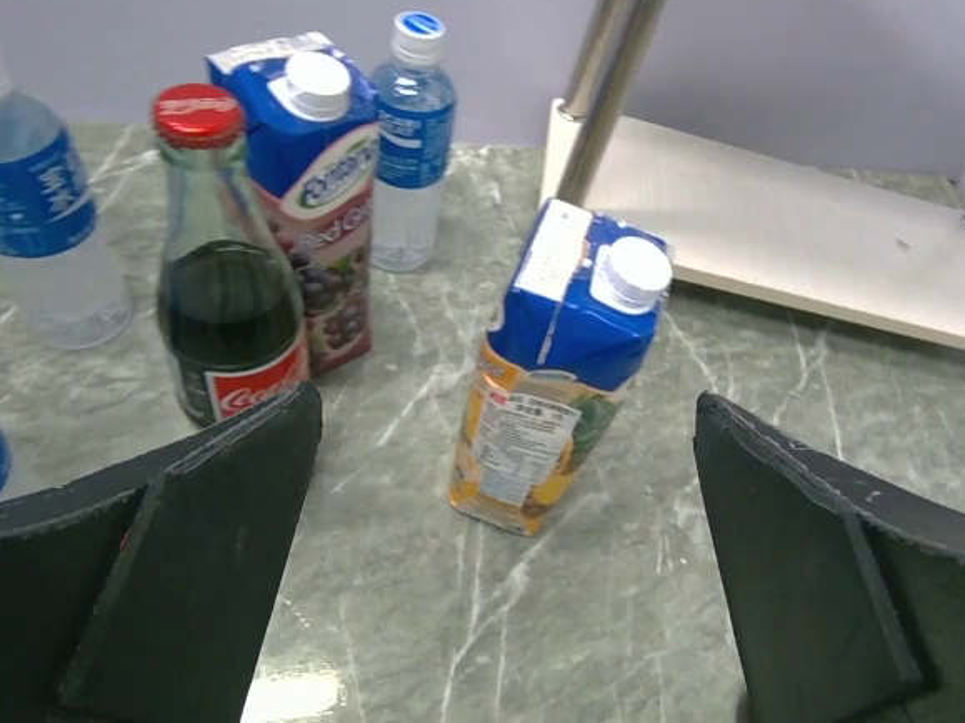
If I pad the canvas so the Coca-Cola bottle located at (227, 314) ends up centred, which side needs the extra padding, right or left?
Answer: left
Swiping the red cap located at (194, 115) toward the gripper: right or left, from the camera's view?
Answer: right
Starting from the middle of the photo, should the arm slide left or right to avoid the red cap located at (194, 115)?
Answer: right
